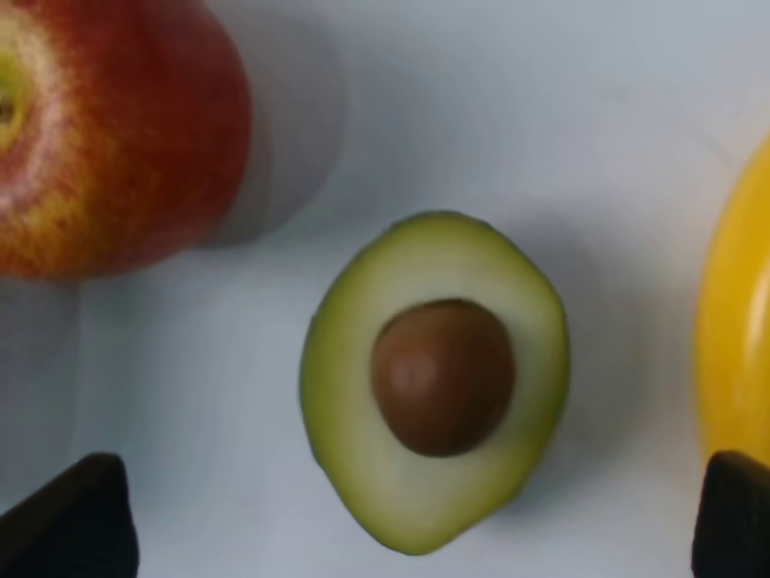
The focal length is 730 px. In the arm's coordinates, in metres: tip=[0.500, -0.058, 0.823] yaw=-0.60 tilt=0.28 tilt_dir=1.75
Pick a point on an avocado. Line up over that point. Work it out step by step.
Avocado: pixel (439, 385)
Where the gripper would land: (432, 387)
Offset right in the picture ≈ 0.002 m
Offset up in the picture ≈ 0.000 m
Picture right, in the arm's axes = (cos(yaw), sin(yaw)) = (cos(-0.60), sin(-0.60)) = (0.825, -0.565)
Picture up, in the arm's axes = (-sin(yaw), cos(yaw)) = (0.565, 0.825)
Move = offset right × picture right + offset up × picture up = 0.002 × (0.825, -0.565) + 0.000 × (0.565, 0.825) = (0.002, -0.001) m
Target = tip + move = (0.500, -0.058) + (0.002, -0.001) = (0.502, -0.059) m
Length of the move = √(0.002² + (-0.001)²) = 0.002 m
Lined up already (within 0.02 m)? 0.002 < 0.02, so yes
